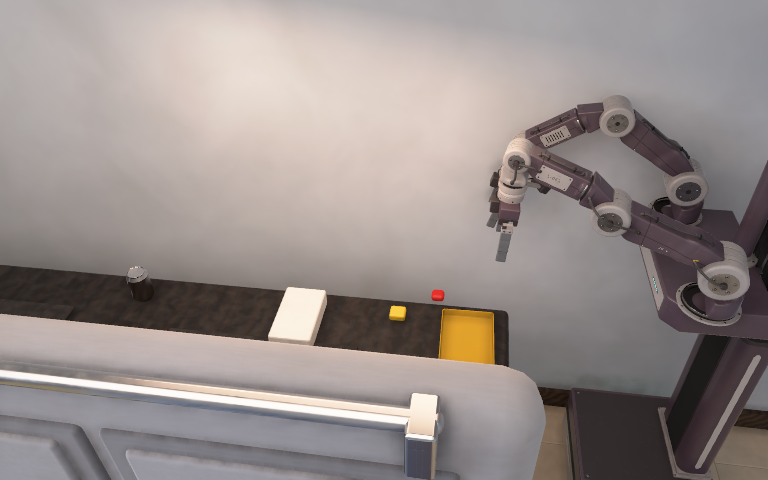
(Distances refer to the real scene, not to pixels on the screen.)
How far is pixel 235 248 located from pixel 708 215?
5.184ft

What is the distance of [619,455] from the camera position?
209.1 cm

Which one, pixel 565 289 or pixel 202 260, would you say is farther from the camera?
pixel 202 260

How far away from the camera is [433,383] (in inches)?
46.86

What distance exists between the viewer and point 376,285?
2288mm

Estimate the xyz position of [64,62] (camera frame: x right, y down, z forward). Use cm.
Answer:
(-99.1, -55.1, 189.2)

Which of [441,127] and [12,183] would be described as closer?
[441,127]

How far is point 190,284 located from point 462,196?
0.964 metres

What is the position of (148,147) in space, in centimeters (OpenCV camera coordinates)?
(-79.0, -31.0, 204.7)

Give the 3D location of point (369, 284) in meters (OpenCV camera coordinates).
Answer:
(-0.054, 0.167, 2.290)

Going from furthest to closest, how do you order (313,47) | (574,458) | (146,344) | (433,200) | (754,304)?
(574,458), (433,200), (313,47), (754,304), (146,344)

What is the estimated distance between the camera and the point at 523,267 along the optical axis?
2.126 metres

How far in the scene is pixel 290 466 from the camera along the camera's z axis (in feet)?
4.142

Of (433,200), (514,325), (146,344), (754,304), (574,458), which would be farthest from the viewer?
(514,325)

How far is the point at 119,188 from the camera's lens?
218.0 centimetres

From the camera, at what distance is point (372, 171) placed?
77.64 inches

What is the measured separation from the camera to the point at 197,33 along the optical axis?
1766mm

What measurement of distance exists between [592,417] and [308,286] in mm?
1153

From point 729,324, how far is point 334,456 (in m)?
0.958

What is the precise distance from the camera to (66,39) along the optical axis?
1.841m

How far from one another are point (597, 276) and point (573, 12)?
921 millimetres

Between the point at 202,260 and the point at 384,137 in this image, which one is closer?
the point at 384,137

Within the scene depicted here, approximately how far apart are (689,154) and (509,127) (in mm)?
523
